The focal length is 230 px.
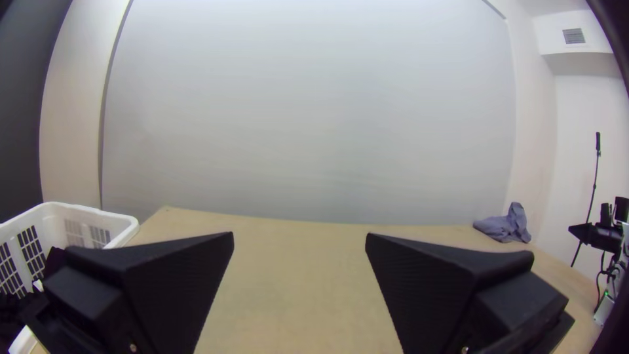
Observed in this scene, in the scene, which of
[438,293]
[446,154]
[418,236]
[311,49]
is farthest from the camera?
[446,154]

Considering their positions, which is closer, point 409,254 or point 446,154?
point 409,254

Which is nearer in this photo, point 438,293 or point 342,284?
point 438,293

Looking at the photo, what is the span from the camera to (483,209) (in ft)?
2.721

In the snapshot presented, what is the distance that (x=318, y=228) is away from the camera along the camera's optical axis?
18.24 inches

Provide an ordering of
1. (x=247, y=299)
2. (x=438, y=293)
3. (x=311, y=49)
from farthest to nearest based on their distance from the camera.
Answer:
(x=311, y=49) > (x=247, y=299) > (x=438, y=293)

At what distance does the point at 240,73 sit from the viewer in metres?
0.593

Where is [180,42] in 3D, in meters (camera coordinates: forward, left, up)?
(0.542, 0.372, 0.439)

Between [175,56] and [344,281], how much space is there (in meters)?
0.747

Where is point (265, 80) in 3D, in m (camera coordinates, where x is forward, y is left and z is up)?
(0.607, 0.097, 0.292)

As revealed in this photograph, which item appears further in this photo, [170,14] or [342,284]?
[170,14]

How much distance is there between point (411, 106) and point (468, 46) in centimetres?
47.1

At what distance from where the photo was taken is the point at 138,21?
19.39 inches

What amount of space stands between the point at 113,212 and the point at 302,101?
2.602 feet

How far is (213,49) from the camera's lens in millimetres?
564

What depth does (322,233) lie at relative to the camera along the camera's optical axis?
0.441 metres

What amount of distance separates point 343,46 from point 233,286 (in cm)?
68.6

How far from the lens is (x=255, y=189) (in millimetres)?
678

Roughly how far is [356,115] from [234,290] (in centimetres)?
59.2

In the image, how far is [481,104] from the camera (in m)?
0.698

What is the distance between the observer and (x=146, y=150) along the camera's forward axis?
609 mm

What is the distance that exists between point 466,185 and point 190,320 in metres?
1.043

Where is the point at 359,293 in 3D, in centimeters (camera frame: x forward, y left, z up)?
(27.2, -8.2, -15.2)
